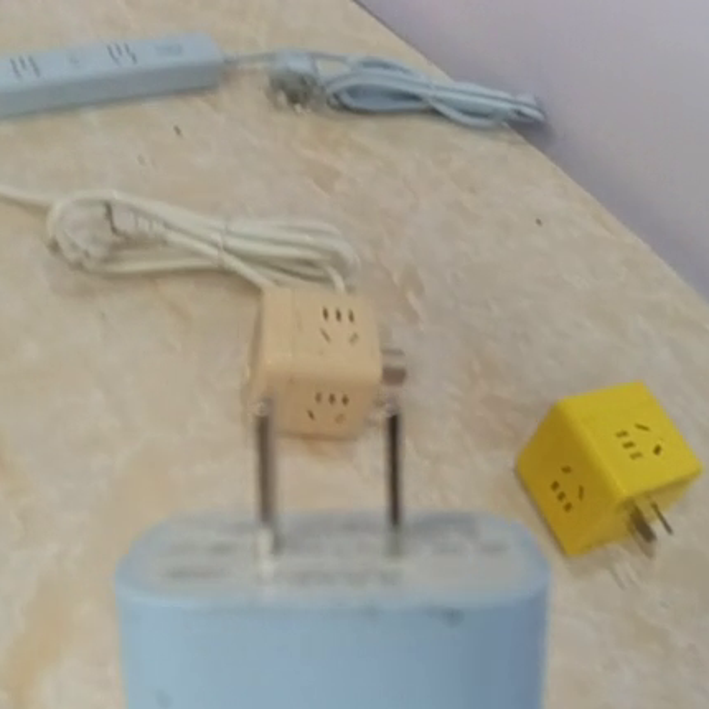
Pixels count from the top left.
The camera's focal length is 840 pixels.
[request] For someone standing opposite the camera and facing it, is the beige cube socket to their left or right of the yellow cube adapter?
[reply] right
[request] If you walked around to the far side and faced the camera, would the yellow cube adapter be on your left or right relative to the beige cube socket?
[reply] left
[request] In image coordinates where y increases downward, which object has the smaller y value: the beige cube socket or the yellow cube adapter?
[reply] the beige cube socket
[request] If fog creeps into the image from the top edge, which of the beige cube socket or the yellow cube adapter is swallowed first?
[reply] the beige cube socket
